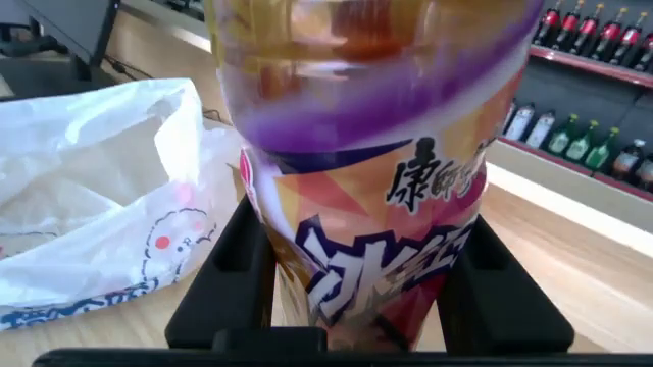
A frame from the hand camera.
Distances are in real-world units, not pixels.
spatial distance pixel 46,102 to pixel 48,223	0.106 metres.
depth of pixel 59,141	0.307 metres.
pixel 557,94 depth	1.526 metres.
